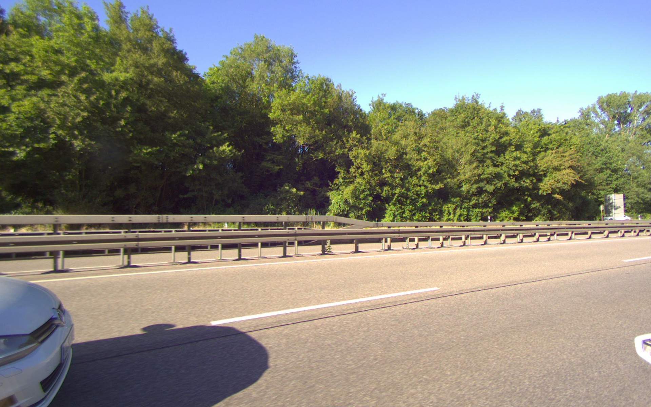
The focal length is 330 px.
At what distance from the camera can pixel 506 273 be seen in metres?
7.54

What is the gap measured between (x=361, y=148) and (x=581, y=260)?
2501 cm

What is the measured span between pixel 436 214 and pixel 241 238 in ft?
98.4

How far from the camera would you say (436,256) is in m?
9.87

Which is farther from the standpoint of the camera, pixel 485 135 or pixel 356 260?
pixel 485 135

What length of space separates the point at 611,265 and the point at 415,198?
83.5 feet

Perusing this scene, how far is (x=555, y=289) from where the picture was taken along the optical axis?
6.28 meters

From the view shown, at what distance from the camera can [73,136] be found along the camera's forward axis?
19.2m

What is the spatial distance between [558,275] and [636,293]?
1513mm

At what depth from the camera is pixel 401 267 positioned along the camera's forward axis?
8027mm

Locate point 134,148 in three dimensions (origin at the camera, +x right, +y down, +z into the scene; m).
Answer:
(-12.20, -3.51, 21.04)

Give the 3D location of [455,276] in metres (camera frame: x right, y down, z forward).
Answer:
(2.72, 1.45, 7.10)

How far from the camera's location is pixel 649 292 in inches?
241

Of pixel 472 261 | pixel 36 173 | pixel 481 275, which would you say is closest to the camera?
pixel 481 275

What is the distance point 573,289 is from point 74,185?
2563 centimetres

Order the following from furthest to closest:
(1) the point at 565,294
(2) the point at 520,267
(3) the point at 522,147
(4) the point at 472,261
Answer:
1. (3) the point at 522,147
2. (4) the point at 472,261
3. (2) the point at 520,267
4. (1) the point at 565,294

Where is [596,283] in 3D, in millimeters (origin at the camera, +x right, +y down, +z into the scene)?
(5489, 1523, 6822)

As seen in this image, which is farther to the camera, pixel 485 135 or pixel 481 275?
pixel 485 135

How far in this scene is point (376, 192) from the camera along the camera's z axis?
3462cm

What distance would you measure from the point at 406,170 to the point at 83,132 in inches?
1151

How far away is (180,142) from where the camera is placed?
76.2ft

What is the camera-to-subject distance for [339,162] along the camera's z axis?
121 feet

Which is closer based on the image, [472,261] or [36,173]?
[472,261]
